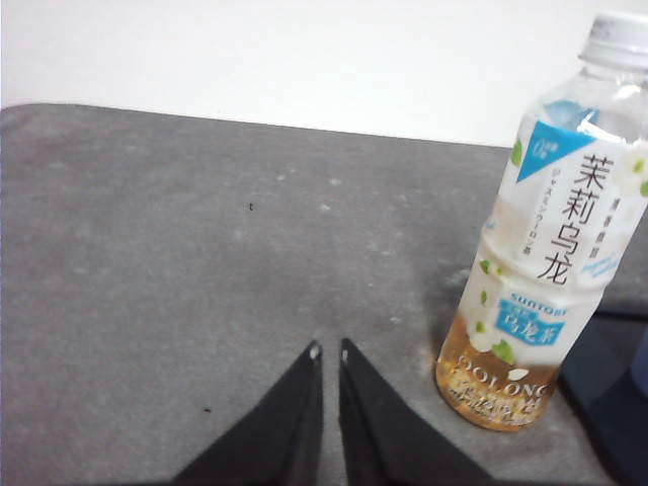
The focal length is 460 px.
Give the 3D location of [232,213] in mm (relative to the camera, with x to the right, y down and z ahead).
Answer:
(-96, -30, 446)

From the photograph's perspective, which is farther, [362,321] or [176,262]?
[176,262]

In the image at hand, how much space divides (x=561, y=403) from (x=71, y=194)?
44.1 centimetres

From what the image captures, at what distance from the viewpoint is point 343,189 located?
52.7 cm

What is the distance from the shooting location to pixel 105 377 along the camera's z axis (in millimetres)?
263

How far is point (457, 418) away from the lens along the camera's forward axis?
0.883 feet

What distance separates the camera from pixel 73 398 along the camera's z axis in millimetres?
249

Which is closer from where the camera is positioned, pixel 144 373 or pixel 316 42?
pixel 144 373

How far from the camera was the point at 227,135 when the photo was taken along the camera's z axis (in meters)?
0.635

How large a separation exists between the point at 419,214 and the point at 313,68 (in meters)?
0.297

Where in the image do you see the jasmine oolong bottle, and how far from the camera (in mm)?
[552, 233], 202 mm

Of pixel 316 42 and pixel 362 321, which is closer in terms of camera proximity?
pixel 362 321

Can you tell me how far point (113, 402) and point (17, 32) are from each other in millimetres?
589

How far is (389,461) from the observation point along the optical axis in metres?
0.070

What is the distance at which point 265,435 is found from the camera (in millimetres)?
77

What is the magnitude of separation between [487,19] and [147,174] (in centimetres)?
49.5

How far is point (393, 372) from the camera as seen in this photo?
295mm

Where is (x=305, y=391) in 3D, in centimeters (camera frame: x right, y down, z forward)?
(-0.5, 2.9, 9.2)
